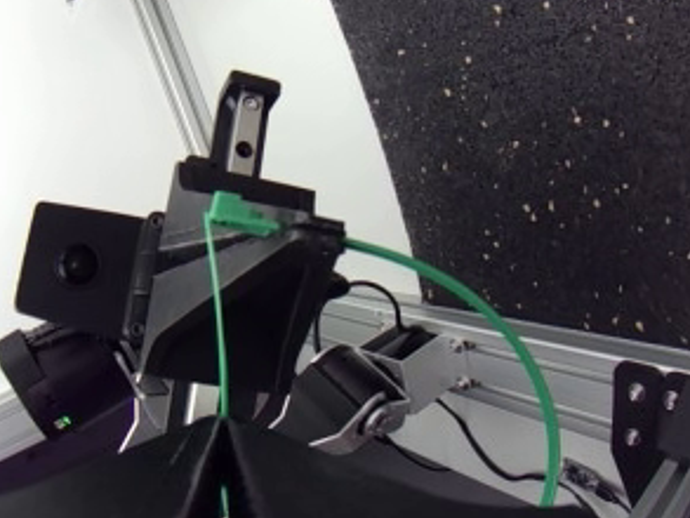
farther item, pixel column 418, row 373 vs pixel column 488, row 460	pixel column 488, row 460
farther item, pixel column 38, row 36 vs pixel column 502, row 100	pixel column 38, row 36
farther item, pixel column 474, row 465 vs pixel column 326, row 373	pixel column 474, row 465
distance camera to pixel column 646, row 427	32.5 centimetres
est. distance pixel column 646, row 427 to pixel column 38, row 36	82.8 centimetres
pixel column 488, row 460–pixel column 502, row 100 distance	38.6 centimetres
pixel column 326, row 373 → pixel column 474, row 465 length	25.2 centimetres
